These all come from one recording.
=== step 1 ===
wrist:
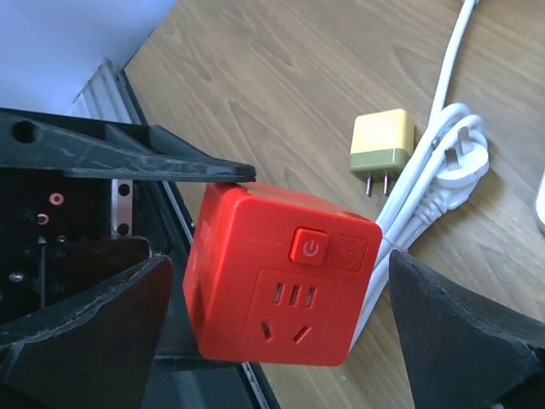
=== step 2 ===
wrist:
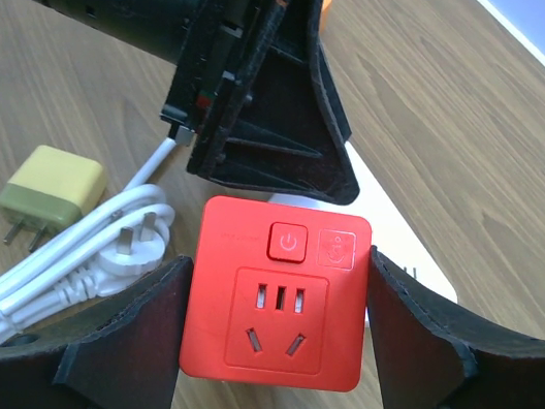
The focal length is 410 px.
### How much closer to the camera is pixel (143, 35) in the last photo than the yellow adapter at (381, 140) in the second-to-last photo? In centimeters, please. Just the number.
12.4

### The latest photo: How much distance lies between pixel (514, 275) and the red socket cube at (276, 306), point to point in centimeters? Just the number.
24.0

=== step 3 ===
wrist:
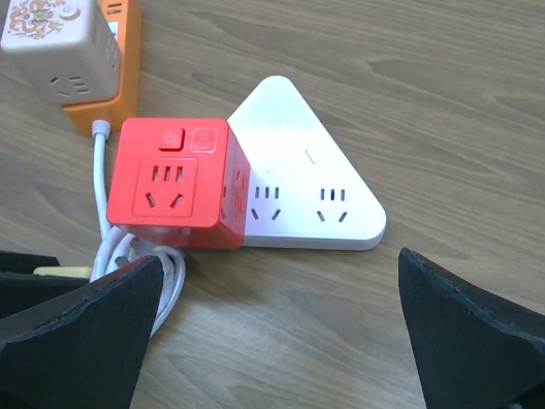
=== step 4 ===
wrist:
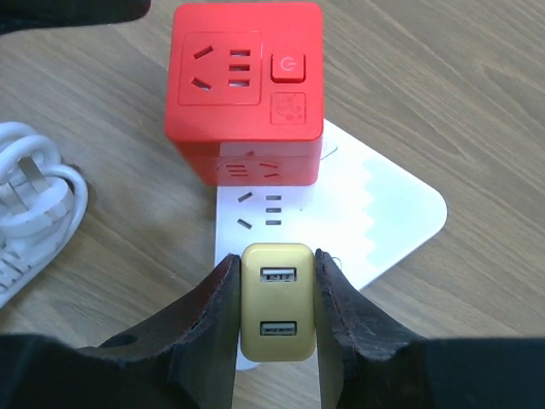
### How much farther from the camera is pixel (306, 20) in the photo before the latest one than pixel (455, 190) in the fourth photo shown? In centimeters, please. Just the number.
13.2

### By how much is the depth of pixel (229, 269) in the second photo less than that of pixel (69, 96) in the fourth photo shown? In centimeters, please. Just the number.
10.1

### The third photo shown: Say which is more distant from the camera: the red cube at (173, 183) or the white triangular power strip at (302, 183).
white triangular power strip

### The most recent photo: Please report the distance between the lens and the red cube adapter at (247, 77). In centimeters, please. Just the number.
15.4

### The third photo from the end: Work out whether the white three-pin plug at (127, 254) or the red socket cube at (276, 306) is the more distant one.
white three-pin plug

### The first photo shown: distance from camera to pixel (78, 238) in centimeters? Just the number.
19.7

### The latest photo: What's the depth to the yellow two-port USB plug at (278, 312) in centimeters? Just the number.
13.6

